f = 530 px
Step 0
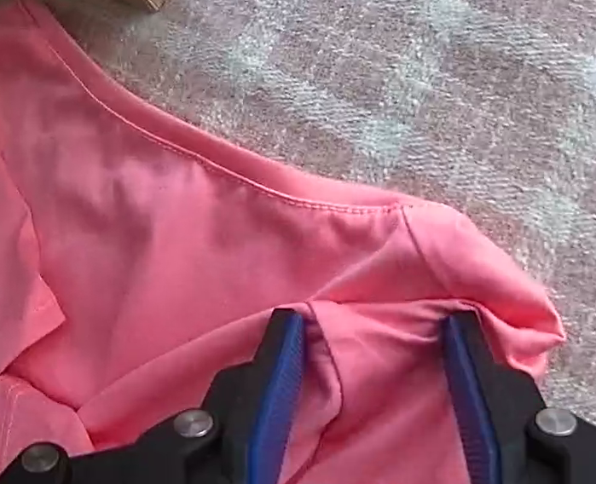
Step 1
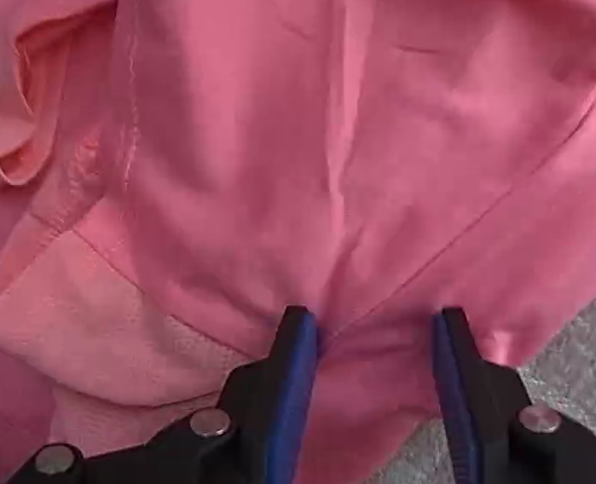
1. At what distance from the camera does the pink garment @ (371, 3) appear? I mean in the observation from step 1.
13.0 centimetres.
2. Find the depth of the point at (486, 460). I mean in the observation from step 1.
7.1 centimetres.
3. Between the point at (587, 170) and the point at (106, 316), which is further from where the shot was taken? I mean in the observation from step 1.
The point at (106, 316).
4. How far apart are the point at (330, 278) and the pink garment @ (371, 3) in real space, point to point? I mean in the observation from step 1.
7.4 centimetres.
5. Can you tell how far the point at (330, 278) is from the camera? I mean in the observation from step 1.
13.0 centimetres.
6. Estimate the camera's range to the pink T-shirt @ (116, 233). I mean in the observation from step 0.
15.6 centimetres.
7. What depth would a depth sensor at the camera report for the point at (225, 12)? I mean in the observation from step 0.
15.4 centimetres.
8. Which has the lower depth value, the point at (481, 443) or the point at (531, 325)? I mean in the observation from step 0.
The point at (481, 443).
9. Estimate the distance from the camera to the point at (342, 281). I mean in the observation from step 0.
13.3 centimetres.
